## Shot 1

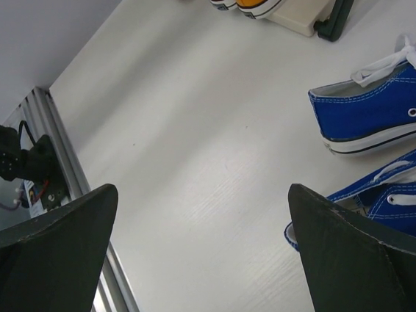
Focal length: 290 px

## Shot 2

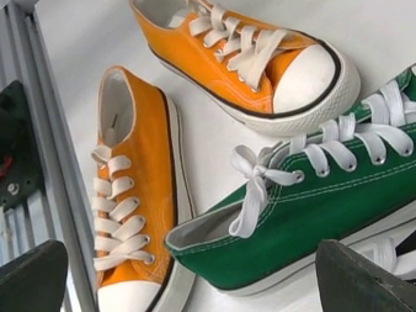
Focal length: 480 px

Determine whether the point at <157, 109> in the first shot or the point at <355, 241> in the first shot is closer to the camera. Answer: The point at <355, 241> in the first shot.
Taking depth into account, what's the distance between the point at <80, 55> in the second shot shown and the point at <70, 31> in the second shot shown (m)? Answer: 0.062 m.
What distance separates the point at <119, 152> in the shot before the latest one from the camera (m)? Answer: 0.552 m.
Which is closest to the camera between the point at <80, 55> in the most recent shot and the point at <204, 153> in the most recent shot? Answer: The point at <204, 153> in the most recent shot.
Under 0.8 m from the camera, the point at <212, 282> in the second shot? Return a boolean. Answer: True
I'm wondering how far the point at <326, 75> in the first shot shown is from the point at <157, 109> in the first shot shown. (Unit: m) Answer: 0.296 m.
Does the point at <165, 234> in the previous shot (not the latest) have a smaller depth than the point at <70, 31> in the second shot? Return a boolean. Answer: True
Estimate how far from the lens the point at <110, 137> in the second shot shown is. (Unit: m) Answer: 0.446 m.
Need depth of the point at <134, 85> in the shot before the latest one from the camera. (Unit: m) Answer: 0.591 m.
